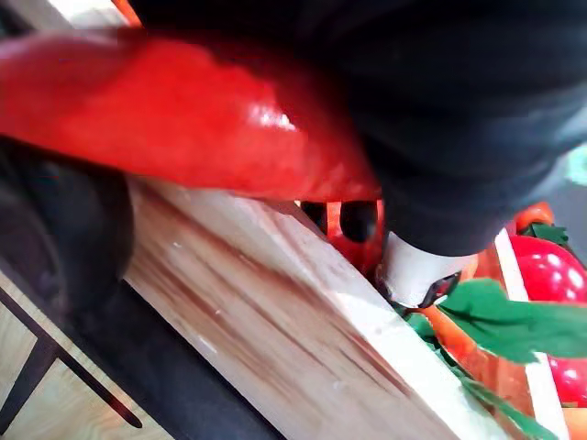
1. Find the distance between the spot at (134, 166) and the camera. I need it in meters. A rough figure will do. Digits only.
0.07
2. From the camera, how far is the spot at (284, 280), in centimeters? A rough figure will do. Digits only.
9
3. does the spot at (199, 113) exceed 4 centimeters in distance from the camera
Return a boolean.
true
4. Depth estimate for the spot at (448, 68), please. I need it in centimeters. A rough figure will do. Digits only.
4
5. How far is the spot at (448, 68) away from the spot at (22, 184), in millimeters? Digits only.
104
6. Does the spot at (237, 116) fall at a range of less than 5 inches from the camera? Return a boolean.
true
